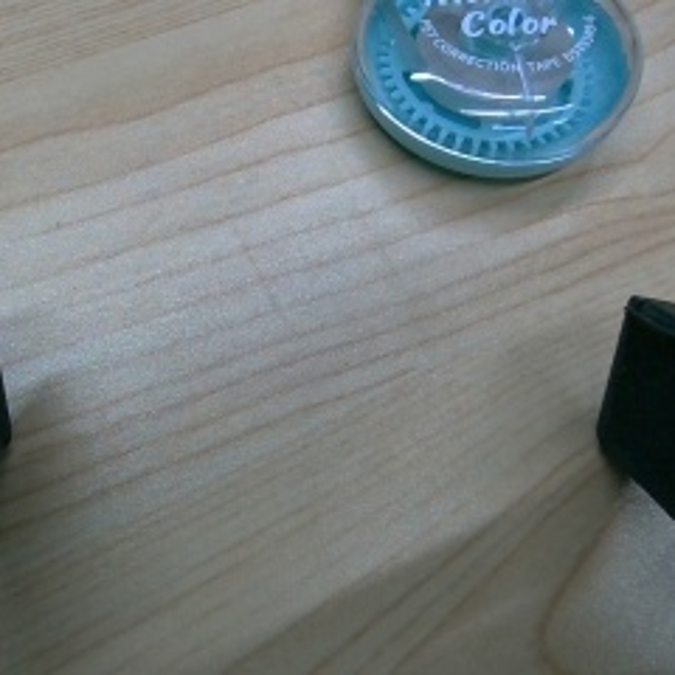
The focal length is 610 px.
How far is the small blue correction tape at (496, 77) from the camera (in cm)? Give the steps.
Actual size ≈ 4.9 cm
Edge pixels: (361, 88), (637, 88)
Size in pixels = 637 − 361 = 276 px
Depth = focal length × actual size ÷ size in pixels = 610 × 4.9 ÷ 276 = 10.8 cm
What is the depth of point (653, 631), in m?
0.085
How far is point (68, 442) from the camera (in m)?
0.094
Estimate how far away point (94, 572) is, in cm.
8.7
